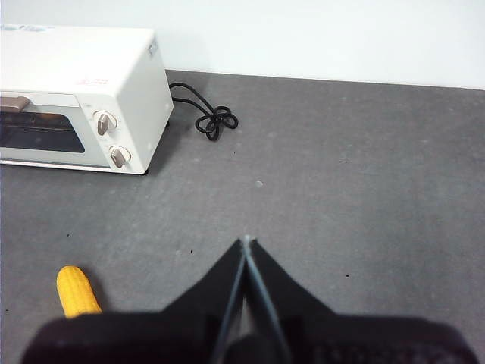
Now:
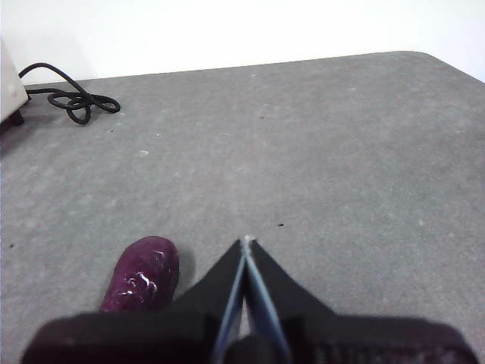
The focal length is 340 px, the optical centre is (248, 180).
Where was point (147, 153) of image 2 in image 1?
[261, 184]
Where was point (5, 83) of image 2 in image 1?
[164, 102]
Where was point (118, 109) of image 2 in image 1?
[237, 125]
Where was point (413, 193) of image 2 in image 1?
[436, 270]
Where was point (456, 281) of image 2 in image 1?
hidden
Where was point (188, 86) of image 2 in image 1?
[289, 103]
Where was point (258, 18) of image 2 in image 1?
[361, 46]
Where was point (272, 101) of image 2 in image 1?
[356, 141]
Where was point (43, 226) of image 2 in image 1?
[206, 239]
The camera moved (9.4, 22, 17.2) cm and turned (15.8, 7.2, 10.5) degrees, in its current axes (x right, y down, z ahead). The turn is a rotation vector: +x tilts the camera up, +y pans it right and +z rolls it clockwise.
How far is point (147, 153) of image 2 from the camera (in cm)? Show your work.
In image 1: (261, 184)
Lens distortion: small
With the camera's turn undone = (261, 184) rotated by (-15.8, -7.2, -10.5) degrees = (227, 282)
Disparity in y = 282 - 153 = 129 px
Pixels from centre = 282 - 180 = 102 px
Depth = (focal length * move down - pixels from centre * move ahead) / disparity = (340 * 22 - 102 * 17.2) / 129 = (7480 - 1754.4) / 129 = 5725.6 / 129 = 44.4 cm
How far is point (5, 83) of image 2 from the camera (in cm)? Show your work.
In image 1: (164, 102)
Lens distortion: small
With the camera's turn undone = (164, 102) rotated by (-15.8, -7.2, -10.5) degrees = (114, 216)
Disparity in y = 216 - 83 = 133 px
Pixels from centre = 216 - 180 = 36 px
Depth = (focal length * move down - pixels from centre * move ahead) / disparity = (340 * 22 - 36 * 17.2) / 133 = (7480 - 619.2) / 133 = 6860.8 / 133 = 51.6 cm
